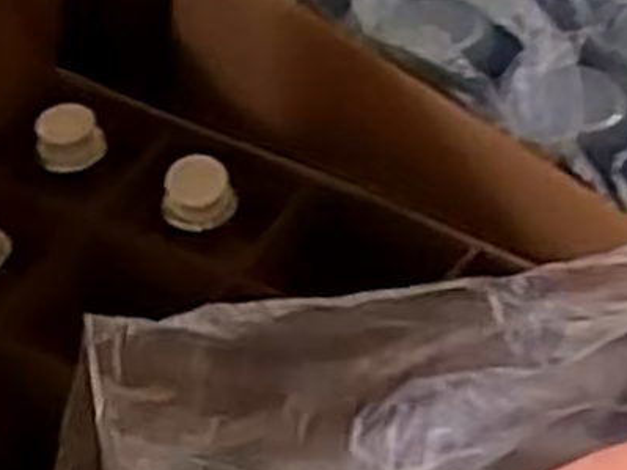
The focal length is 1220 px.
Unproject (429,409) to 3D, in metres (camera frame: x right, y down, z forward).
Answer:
(0.066, 0.099, 0.688)

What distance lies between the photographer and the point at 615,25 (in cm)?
89.8

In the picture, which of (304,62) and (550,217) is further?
(304,62)

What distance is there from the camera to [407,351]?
72.1 cm

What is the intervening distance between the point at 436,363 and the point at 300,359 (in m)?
0.08

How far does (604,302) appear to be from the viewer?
737mm

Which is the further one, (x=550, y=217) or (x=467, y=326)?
(x=550, y=217)

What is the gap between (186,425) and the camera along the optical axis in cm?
67.8

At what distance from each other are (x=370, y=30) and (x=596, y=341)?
325 millimetres

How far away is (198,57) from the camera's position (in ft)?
3.37

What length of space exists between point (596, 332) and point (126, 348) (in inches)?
10.80

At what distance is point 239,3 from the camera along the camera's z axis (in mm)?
965

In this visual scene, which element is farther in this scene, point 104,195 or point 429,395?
point 104,195

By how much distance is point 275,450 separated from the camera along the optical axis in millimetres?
682

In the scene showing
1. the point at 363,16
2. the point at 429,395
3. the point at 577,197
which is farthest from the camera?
the point at 363,16

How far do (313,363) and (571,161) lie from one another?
23.6 centimetres

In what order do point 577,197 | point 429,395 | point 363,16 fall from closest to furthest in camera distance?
point 429,395 < point 577,197 < point 363,16

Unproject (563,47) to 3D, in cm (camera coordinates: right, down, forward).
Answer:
(18.0, -13.5, 86.6)

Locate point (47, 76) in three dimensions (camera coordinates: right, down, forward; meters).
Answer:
(-0.200, -0.120, 0.931)

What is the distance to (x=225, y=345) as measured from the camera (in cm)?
70.6

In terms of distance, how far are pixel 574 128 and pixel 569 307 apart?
147 millimetres

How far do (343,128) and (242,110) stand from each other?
99 mm

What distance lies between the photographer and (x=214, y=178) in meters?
0.84
